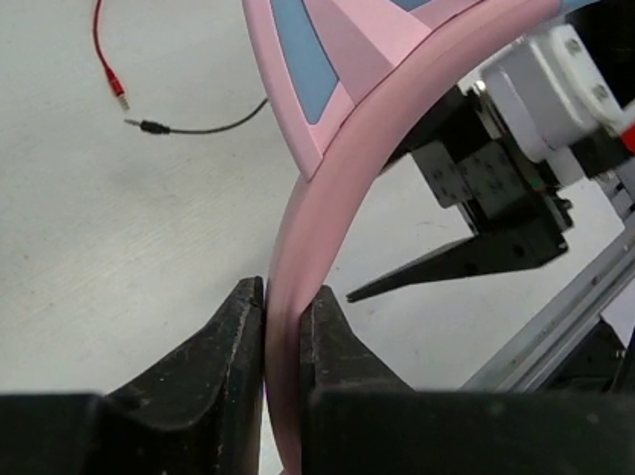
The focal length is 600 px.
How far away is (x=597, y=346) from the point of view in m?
0.615

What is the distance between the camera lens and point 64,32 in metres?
0.467

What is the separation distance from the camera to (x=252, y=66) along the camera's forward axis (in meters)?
0.528

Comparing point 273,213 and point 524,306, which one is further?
point 524,306

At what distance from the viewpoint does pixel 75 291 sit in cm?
43.3

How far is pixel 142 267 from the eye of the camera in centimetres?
45.5

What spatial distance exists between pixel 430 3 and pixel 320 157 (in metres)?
0.035

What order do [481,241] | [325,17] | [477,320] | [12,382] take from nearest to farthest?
1. [325,17]
2. [481,241]
3. [12,382]
4. [477,320]

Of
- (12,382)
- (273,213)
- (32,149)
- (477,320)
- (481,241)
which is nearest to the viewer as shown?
(481,241)

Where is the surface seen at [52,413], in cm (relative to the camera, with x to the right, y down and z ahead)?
(-1.6, 1.1, 3.6)

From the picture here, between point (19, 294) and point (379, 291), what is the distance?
25.8 cm

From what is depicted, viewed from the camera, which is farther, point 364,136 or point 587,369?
point 587,369

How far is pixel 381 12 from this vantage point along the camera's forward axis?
108 millimetres

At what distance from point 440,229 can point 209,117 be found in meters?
0.240

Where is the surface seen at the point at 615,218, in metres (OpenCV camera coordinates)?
(0.341, -0.022, 0.682)

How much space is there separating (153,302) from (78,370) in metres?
0.071

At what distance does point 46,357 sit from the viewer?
41.6cm

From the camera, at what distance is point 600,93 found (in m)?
0.220

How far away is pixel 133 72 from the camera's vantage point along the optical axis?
48.3 cm

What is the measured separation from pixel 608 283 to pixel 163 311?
476 millimetres

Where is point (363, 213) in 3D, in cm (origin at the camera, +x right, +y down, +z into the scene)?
(4.1, -2.1, 54.3)

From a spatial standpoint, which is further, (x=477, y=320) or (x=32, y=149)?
(x=477, y=320)

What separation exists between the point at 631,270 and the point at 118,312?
1.794 ft
